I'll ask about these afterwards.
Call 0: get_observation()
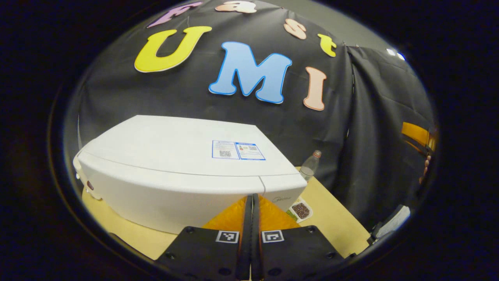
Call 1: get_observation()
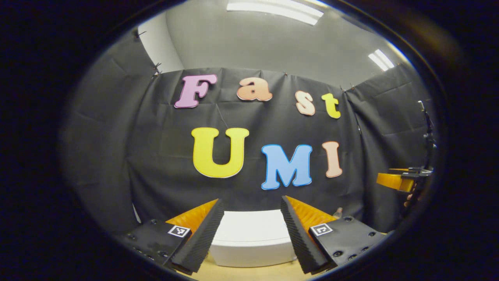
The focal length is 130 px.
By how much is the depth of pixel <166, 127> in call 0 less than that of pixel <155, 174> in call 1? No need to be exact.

34 cm.

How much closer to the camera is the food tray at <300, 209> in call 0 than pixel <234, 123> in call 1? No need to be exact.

38 cm.

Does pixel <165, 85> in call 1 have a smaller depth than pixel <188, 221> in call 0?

No.

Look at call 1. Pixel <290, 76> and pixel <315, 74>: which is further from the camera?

Pixel <315, 74>.

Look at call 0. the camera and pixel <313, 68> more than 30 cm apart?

Yes.

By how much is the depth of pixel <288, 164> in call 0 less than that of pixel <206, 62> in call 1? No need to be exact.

156 cm.

